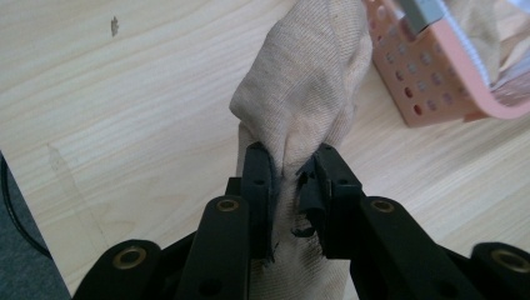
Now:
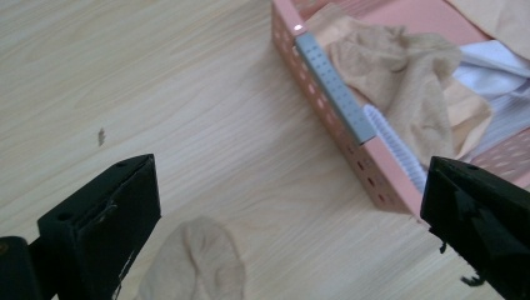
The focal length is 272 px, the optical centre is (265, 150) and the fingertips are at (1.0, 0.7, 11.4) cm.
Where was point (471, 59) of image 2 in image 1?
out of view
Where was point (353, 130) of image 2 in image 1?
[419, 10]
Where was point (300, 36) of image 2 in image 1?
out of view
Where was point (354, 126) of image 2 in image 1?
[421, 6]
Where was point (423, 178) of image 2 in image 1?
[484, 76]
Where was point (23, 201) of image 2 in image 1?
[22, 90]
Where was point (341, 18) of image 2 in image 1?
out of view
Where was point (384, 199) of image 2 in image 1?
[421, 109]
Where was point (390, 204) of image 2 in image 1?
[428, 113]
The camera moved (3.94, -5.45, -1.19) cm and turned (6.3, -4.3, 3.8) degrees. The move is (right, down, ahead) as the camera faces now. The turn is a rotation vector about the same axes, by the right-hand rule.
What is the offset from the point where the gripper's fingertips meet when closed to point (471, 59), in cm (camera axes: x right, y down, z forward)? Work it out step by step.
Same point in image 1: out of view, so can't triangulate
Depth by eye ~ 23.5 cm
Right of the camera ~ 18.1 cm
Down from the camera ~ -7.9 cm
From the fingertips = (right, down, depth) - fingertips = (18.1, -7.9, 23.5) - (1.0, 0.7, 11.4) = (17.1, -8.6, 12.1) cm
Would closing now pinch that exact spot? no
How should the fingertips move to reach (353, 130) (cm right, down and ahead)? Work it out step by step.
Same point in image 1: (419, 10)
Lens distortion: small
Corrected for the turn = (419, 10) rotated by (-6.3, 4.3, -3.8) degrees = (429, 30)
Shift in y = 30 - 130 = -100 px
Pixels from centre = 30 - 150 = -120 px
Depth = (focal length * move down - pixels from centre * move ahead) / shift = (272 * (-5.45) - (-120) * (-1.19)) / (-100) = (-1482.4 - 142.8) / (-100) = -1625.2 / (-100) = 16.3 cm
Right of the camera = (x - centre x) * depth / focal length = (353 - 265) * 16.3 / 272 = 5.3 cm
Down from the camera = (y - centre y) * depth / focal length = (130 - 150) * 16.3 / 272 = -1.2 cm
From the fingertips = (right, down, depth) - fingertips = (5.3, -1.2, 16.3) - (1.0, 0.7, 11.4) = (4.3, -1.9, 4.9) cm
Would closing now pinch that exact spot? no
